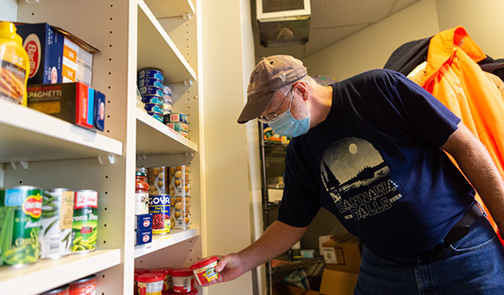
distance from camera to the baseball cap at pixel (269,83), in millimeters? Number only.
1099

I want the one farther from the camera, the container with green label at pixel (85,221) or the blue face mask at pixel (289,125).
blue face mask

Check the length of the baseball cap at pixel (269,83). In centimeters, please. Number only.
24.6

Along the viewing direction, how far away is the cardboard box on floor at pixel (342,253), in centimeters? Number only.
202.2

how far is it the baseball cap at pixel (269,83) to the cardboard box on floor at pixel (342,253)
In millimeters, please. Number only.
1261

